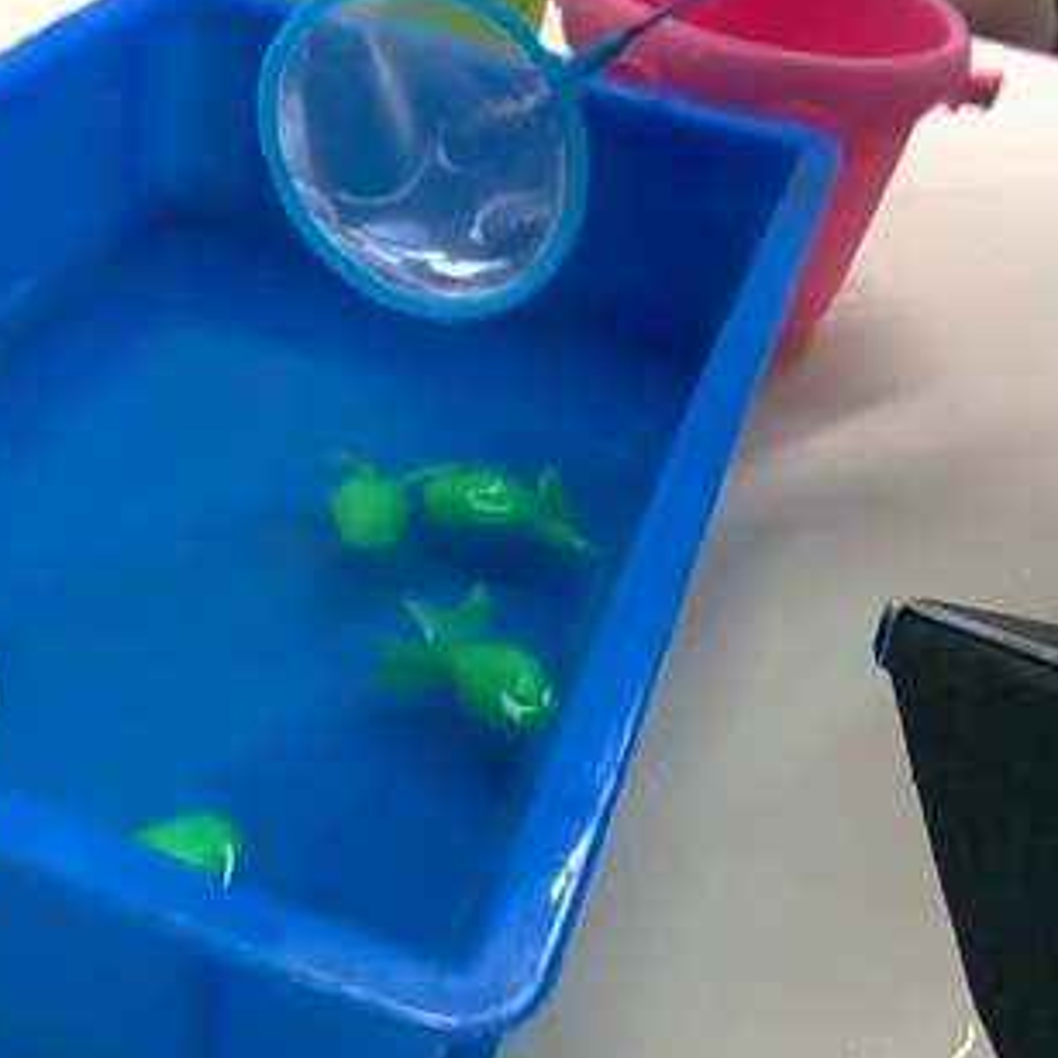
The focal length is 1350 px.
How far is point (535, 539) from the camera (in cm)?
29.8
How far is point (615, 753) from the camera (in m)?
0.175
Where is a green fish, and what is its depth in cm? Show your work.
Location: (215, 835)
Edges: (161, 821), (240, 856)
Size in pixels = √((240 − 161)² + (856 − 821)²) = 86 px
True size ≈ 1.4 cm
Distance = focal length × true size / size in pixels = 1350 × 1.4 / 86 = 22.0 cm
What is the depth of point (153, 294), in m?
0.365
